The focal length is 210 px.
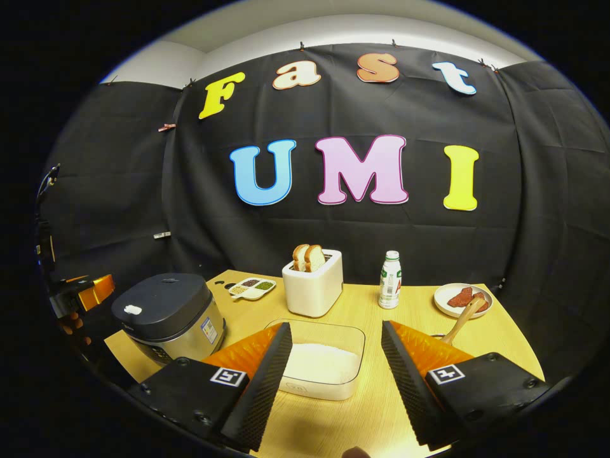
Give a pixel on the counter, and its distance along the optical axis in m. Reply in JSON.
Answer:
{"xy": [410, 318], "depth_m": 0.472}

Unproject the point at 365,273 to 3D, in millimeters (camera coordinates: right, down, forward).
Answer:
(251, 216, 816)

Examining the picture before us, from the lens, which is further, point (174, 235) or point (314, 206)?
point (174, 235)

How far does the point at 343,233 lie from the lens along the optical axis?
0.813m

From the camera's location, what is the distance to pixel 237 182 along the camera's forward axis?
86.8cm

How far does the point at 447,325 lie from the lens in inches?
15.29

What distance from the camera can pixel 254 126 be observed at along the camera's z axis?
808 millimetres

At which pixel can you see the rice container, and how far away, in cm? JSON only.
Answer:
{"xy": [321, 362], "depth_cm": 33.4}

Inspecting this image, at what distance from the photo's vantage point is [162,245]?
0.917 metres

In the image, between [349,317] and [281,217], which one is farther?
[281,217]

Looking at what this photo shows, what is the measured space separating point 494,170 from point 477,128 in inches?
9.39

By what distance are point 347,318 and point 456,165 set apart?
0.778 meters

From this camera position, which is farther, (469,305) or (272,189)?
(272,189)

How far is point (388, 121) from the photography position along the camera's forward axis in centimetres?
68.1

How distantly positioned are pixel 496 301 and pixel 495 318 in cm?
10.2

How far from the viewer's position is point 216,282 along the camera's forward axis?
809 millimetres

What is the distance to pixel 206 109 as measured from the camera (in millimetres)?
845

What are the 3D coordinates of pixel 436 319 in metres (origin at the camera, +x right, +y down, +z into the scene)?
(0.358, 0.292, 0.430)

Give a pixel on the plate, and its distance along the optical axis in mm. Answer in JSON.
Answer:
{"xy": [443, 299], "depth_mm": 509}

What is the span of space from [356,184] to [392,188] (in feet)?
0.466
